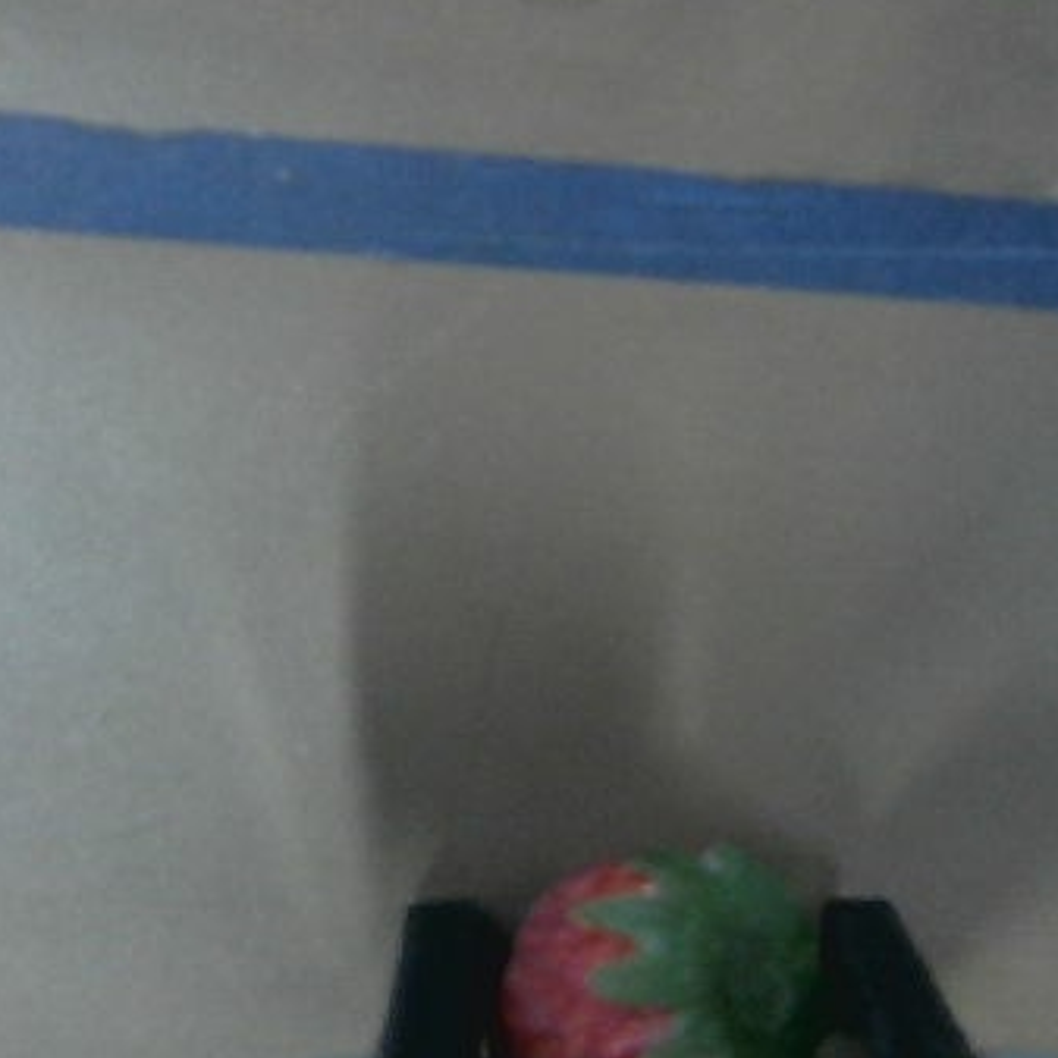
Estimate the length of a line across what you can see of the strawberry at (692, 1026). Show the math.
Actual span ~ 2.9 cm
Edges: (503, 1026), (817, 1026)
Apparent span = 817 - 503 = 314 px
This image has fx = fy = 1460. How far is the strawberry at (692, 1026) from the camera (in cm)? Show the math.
Depth = focal length * actual span / apparent span = 1460 * 2.9 / 314 = 13.5 cm
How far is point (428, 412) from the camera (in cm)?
13.6
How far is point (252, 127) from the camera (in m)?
0.128
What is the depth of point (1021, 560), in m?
0.144
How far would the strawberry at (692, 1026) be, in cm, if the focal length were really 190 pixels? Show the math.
Depth = focal length * actual span / apparent span = 190 * 2.9 / 314 = 1.8 cm
